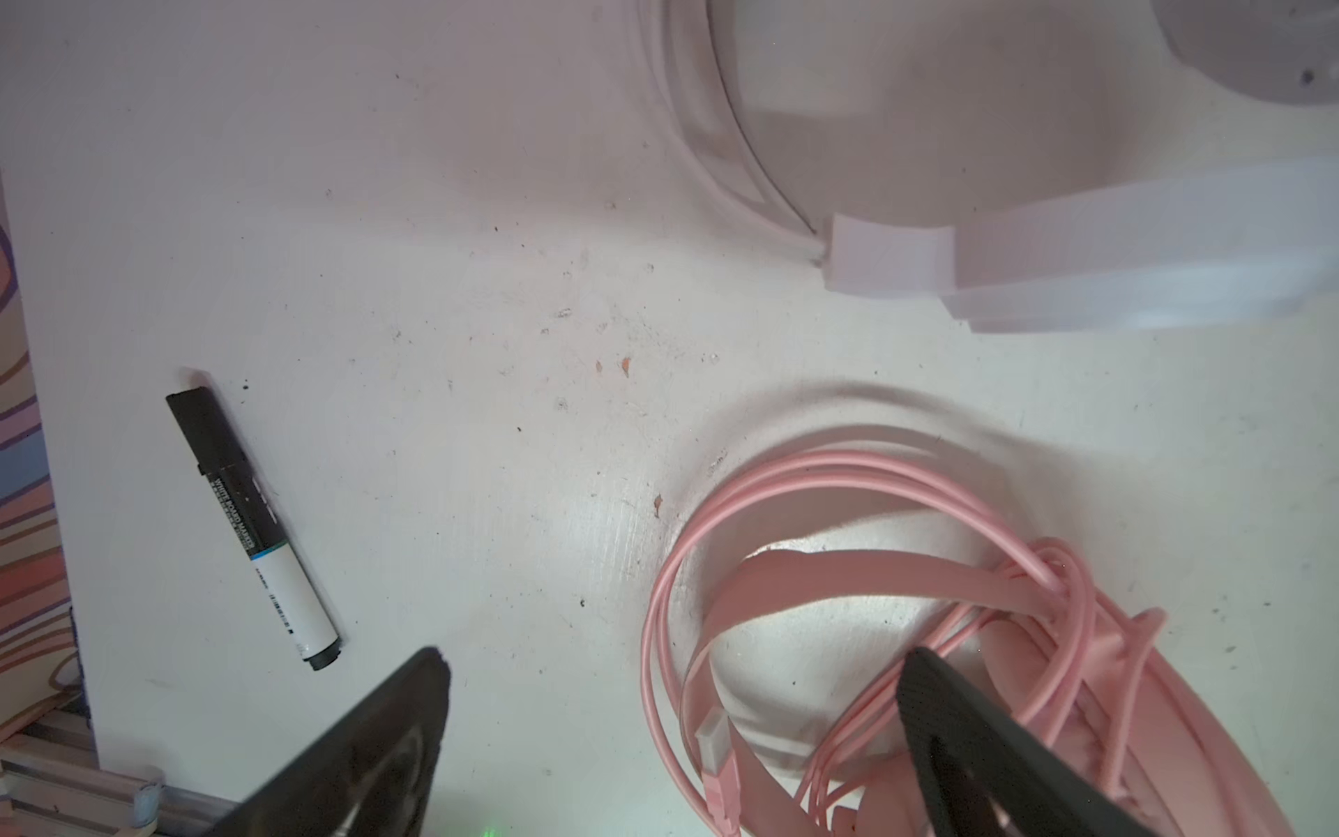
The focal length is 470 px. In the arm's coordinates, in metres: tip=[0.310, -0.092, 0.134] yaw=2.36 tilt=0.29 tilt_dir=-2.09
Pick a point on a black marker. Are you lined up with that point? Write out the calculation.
Black marker: pixel (211, 440)
Where the gripper would land: (689, 475)
Offset right in the picture ≈ -0.230 m
Offset up in the picture ≈ 0.014 m
Picture right, in the arm's axes = (cos(yaw), sin(yaw)) = (cos(2.36), sin(2.36)) = (-0.710, 0.704)
Picture up, in the arm's axes = (-sin(yaw), cos(yaw)) = (-0.704, -0.710)
Move = offset right · picture right + offset up · picture up = -0.230 · (-0.710, 0.704) + 0.014 · (-0.704, -0.710) = (0.153, -0.172) m
Target = tip + move = (0.310, -0.092) + (0.153, -0.172) = (0.463, -0.264) m
Length of the move = √(0.153² + (-0.172)²) = 0.230 m
Lined up (within 0.02 m)? 0.230 ≥ 0.02, so no
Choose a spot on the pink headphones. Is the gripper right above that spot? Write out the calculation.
Pink headphones: pixel (1085, 681)
Where the gripper would land: (689, 475)
Offset right in the picture ≈ 0.132 m
Offset up in the picture ≈ -0.042 m
Picture right, in the arm's axes = (cos(yaw), sin(yaw)) = (cos(2.36), sin(2.36)) = (-0.710, 0.704)
Picture up, in the arm's axes = (-sin(yaw), cos(yaw)) = (-0.704, -0.710)
Move = offset right · picture right + offset up · picture up = 0.132 · (-0.710, 0.704) + (-0.042) · (-0.704, -0.710) = (-0.064, 0.123) m
Target = tip + move = (0.310, -0.092) + (-0.064, 0.123) = (0.246, 0.031) m
Length of the move = √((-0.064)² + 0.123²) = 0.139 m
Lined up (within 0.02 m)? 0.139 ≥ 0.02, so no
